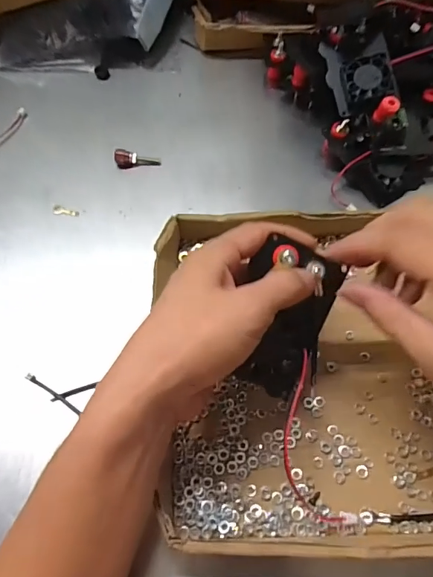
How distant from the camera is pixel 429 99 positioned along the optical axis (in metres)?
0.393

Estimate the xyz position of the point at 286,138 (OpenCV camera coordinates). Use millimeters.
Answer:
(69, -149, 424)

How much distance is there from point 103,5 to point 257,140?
247 mm

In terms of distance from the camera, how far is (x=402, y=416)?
0.946ft

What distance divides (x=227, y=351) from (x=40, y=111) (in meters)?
0.375

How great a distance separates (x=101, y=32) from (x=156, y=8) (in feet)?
0.216

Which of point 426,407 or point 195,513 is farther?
point 426,407

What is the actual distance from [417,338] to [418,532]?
0.129 metres

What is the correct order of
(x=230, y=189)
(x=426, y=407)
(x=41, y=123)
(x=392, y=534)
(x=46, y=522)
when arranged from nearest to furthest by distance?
(x=46, y=522)
(x=392, y=534)
(x=426, y=407)
(x=230, y=189)
(x=41, y=123)

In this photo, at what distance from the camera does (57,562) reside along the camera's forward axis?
0.188 m

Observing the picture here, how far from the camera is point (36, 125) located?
0.437 metres

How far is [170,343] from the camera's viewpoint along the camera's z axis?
0.203 meters

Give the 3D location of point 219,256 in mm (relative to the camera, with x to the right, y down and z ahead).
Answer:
(1, -18, 237)

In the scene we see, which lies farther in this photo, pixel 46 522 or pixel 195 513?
pixel 195 513

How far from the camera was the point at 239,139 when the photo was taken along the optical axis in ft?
1.378

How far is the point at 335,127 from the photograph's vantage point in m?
0.392

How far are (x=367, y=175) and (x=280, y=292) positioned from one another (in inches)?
8.45

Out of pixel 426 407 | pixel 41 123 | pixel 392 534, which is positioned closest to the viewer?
pixel 392 534

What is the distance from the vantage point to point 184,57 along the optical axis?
0.485 m

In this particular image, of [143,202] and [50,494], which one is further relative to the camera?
[143,202]

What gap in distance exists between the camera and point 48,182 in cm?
40.2

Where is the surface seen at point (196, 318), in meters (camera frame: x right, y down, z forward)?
(-0.009, 0.014, 0.204)

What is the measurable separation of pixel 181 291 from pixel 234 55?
0.368 meters
